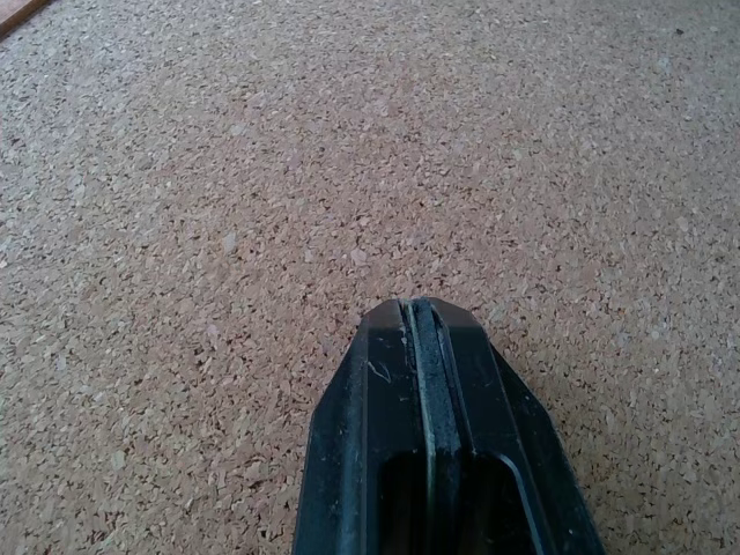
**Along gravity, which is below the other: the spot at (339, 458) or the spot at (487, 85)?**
The spot at (487, 85)

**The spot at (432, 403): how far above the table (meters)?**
0.033 m

